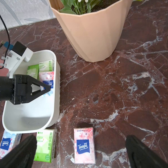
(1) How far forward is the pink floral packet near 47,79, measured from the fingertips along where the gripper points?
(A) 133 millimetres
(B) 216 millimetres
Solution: (B)
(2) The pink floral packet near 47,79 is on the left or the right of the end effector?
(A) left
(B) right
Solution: (A)
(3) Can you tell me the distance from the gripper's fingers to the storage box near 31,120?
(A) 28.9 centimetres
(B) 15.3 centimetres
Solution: (A)
